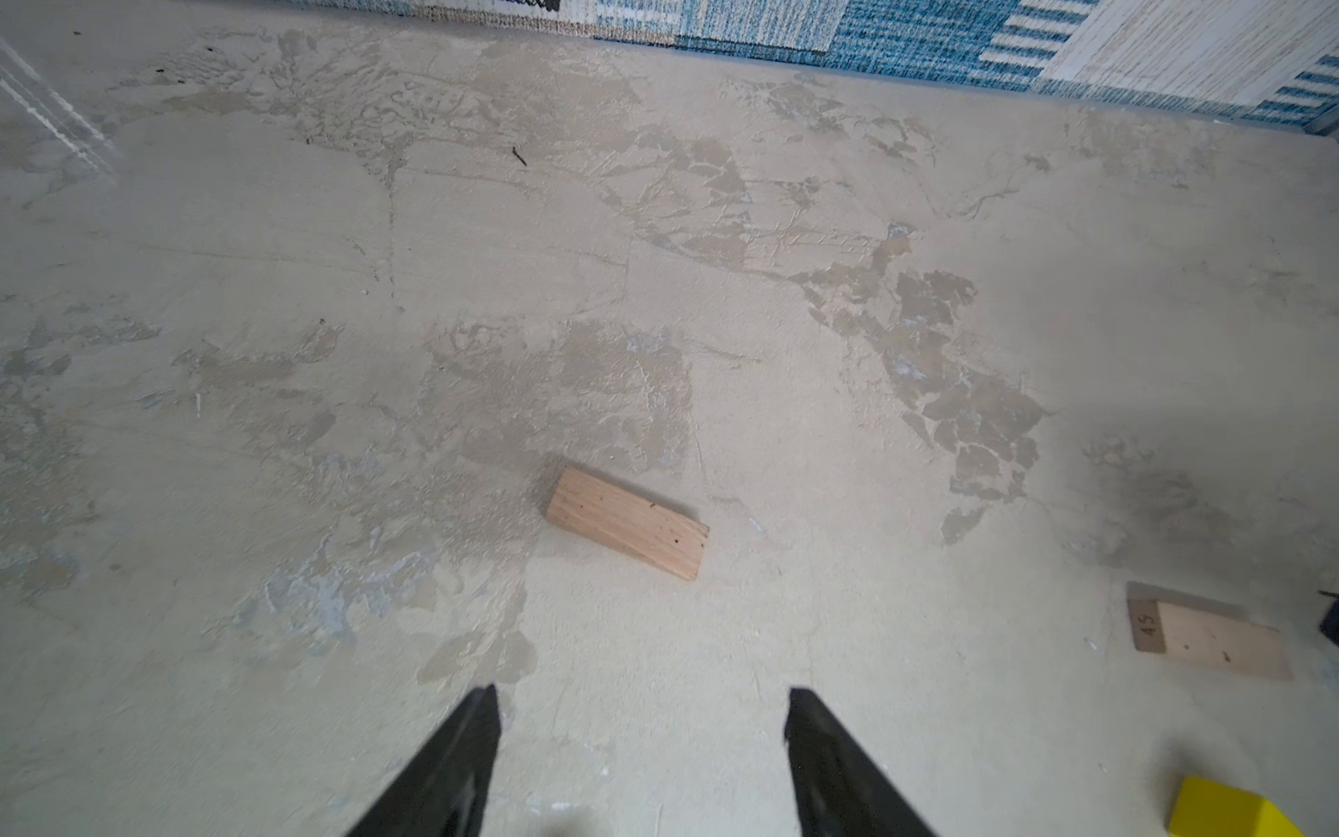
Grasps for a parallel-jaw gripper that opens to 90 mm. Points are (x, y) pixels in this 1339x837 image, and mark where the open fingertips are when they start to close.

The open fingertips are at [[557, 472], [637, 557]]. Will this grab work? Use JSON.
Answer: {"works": false, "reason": "finger_hits_object"}

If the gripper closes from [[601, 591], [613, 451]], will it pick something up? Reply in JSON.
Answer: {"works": true}

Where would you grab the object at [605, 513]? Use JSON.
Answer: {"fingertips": [[610, 576], [644, 479]]}

